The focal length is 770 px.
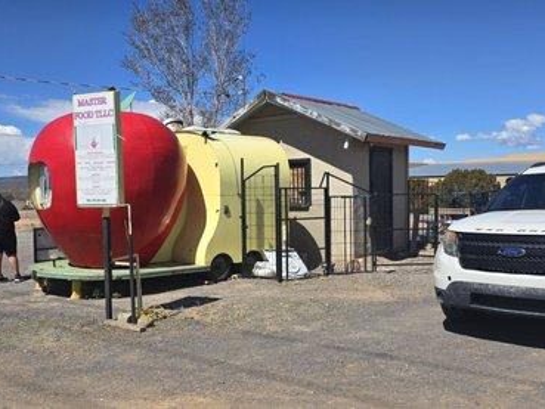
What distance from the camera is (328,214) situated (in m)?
12.8

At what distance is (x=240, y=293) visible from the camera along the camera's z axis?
11.3 meters

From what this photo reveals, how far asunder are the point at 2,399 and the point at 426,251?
12.4 meters

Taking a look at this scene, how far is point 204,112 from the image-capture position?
2804 cm

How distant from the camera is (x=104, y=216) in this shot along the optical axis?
9248mm

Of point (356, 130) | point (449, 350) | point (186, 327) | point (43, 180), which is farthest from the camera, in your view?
point (356, 130)

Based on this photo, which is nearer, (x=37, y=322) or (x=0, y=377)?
(x=0, y=377)

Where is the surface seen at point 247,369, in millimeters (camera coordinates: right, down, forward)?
(-226, 1482, 6922)

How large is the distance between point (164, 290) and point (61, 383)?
526cm

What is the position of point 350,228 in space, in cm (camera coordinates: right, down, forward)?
(155, 47, 1549)

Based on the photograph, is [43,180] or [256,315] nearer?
[256,315]

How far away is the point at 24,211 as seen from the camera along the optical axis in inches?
2061

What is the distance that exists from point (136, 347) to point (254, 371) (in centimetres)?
160

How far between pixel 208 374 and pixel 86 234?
4920 millimetres

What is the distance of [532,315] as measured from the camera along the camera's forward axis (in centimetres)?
718

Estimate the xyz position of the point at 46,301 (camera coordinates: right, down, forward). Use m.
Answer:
(-3.21, 1.38, 10.79)

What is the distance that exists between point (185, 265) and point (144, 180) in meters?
1.82

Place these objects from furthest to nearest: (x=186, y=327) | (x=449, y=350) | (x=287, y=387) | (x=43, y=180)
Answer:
(x=43, y=180) > (x=186, y=327) > (x=449, y=350) > (x=287, y=387)

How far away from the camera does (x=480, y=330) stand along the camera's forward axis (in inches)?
330

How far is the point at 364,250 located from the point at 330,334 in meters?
6.58

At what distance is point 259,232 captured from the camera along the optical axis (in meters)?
13.4

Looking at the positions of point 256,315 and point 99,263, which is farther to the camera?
point 99,263

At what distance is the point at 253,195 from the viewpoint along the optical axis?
1337 cm
